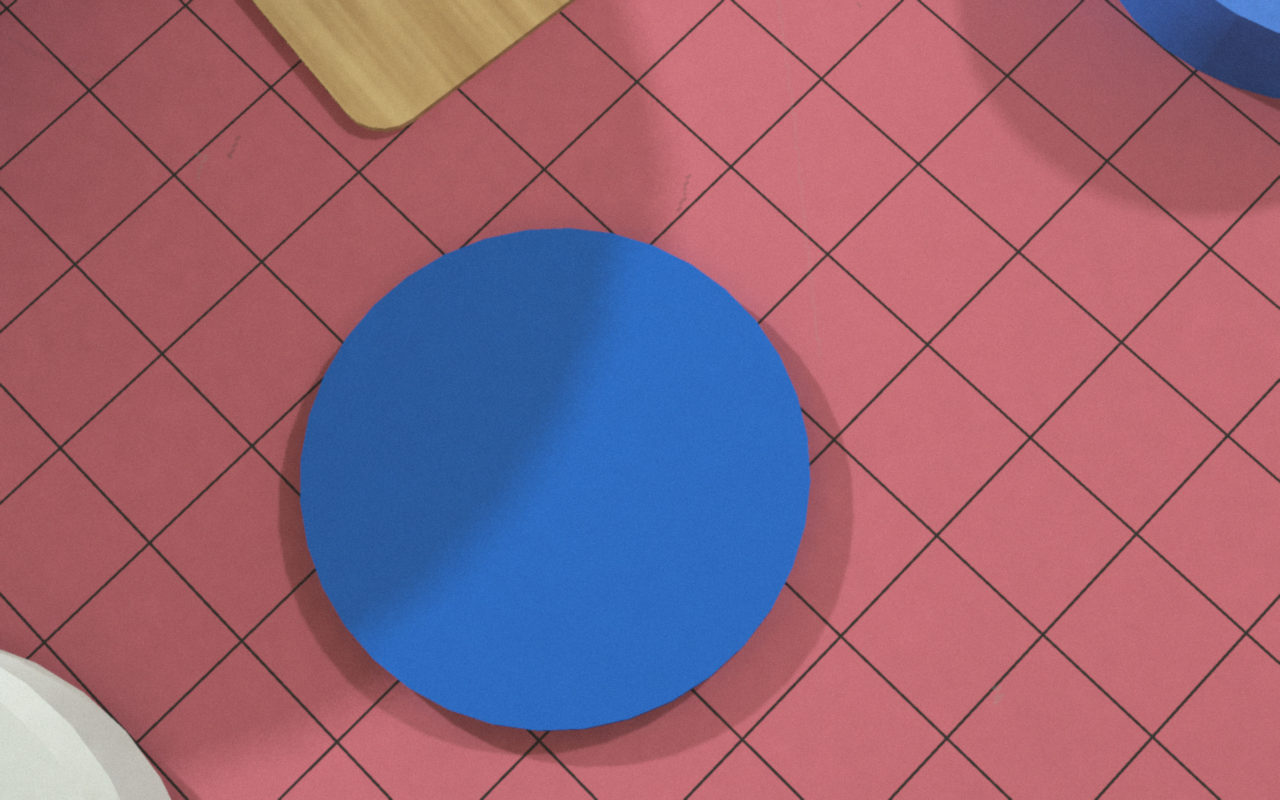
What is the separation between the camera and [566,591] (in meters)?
0.299

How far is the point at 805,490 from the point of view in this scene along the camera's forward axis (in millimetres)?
302

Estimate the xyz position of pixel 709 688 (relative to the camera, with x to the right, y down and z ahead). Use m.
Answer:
(0.013, 0.053, 0.298)

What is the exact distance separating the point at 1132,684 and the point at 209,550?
174 millimetres

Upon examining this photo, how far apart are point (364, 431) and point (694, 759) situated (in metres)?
0.087

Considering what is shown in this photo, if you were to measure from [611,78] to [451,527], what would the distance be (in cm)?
9.7

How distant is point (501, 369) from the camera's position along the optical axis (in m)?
0.309

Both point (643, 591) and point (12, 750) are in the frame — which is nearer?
point (12, 750)

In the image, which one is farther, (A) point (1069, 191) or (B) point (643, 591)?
(A) point (1069, 191)

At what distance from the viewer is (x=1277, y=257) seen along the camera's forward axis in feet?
1.032

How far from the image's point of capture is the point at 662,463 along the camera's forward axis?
0.304 meters

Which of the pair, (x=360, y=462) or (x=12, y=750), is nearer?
(x=12, y=750)

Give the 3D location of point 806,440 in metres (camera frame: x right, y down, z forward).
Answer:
(0.031, 0.008, 0.304)

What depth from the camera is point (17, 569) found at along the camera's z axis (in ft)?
1.005

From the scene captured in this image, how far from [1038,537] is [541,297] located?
0.105 metres

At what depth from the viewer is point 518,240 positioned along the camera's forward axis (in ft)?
1.034

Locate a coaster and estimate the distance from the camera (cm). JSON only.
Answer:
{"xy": [555, 479], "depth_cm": 30.4}

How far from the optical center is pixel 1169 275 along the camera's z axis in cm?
31.4
